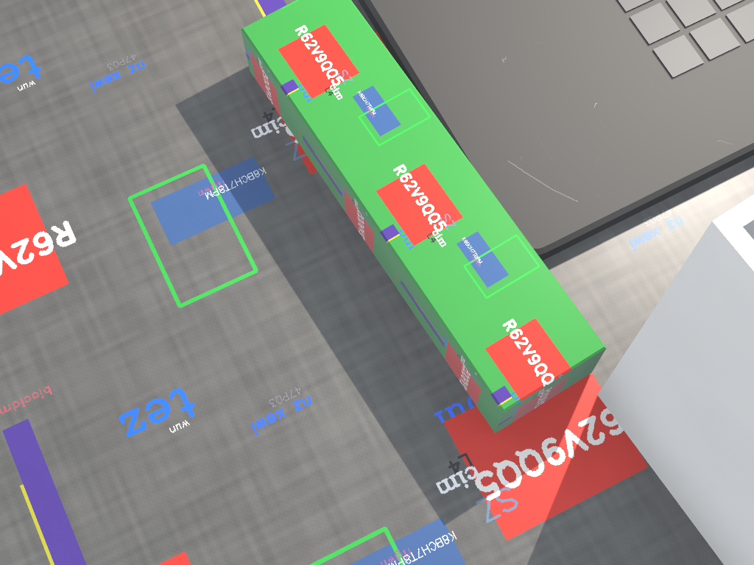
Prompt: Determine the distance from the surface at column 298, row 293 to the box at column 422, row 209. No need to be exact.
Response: 7 centimeters

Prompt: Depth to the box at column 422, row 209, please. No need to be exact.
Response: 44 centimeters

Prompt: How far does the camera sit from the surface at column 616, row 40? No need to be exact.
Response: 49 centimeters

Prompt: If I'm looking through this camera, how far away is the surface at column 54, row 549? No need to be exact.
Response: 43 centimeters

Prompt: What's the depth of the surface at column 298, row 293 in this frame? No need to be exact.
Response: 47 centimeters

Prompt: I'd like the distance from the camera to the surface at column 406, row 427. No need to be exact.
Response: 45 centimeters

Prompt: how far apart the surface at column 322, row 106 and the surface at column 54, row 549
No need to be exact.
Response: 20 centimeters

